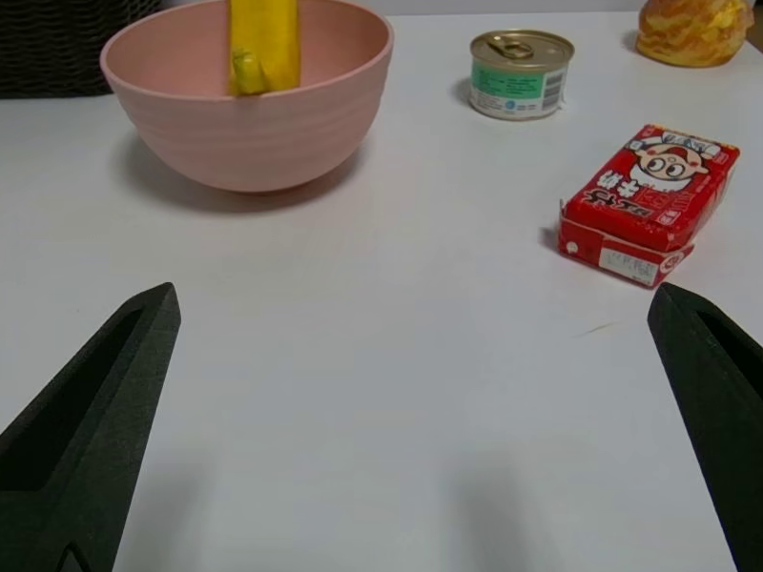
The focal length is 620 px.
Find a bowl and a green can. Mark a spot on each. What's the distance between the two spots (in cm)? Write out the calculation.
Bowl: at (258, 143), depth ≈ 29.7 cm
Green can: at (521, 57), depth ≈ 39.1 cm
Offset across the image ≈ 17.2 cm
Depth offset = 39.1 - 29.7 = 9.4 cm
Distance = √(offset across the image² + depth offset²) = √(17.2² + 9.4²) = 19.6 cm
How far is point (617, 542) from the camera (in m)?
0.196
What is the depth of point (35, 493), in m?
0.072
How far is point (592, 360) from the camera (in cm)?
25.3
